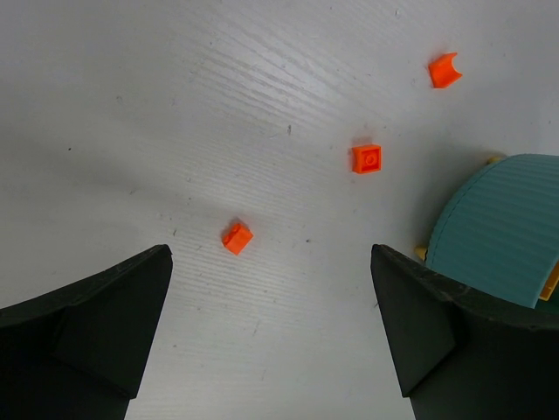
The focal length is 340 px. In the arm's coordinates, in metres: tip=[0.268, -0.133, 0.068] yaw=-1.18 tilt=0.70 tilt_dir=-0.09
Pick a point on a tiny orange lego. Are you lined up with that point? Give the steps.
Tiny orange lego: at (239, 235)
Where the gripper would land if lowered vertically: (235, 216)
Offset right in the picture ≈ 0.000 m
Offset up in the picture ≈ -0.010 m
Picture right, in the arm's axes = (cos(yaw), sin(yaw)) = (cos(-1.18), sin(-1.18)) = (0.381, -0.925)
Picture up, in the arm's axes = (-sin(yaw), cos(yaw)) = (0.925, 0.381)
Move = offset right · picture right + offset up · picture up = 0.000 · (0.381, -0.925) + (-0.010) · (0.925, 0.381) = (-0.009, -0.004) m
Target = tip + move = (0.268, -0.133) + (-0.009, -0.004) = (0.259, -0.137) m
Length of the move = √((-0.009)² + (-0.004)²) = 0.010 m
Lined up (within 0.02 m)? 0.010 < 0.02, so yes
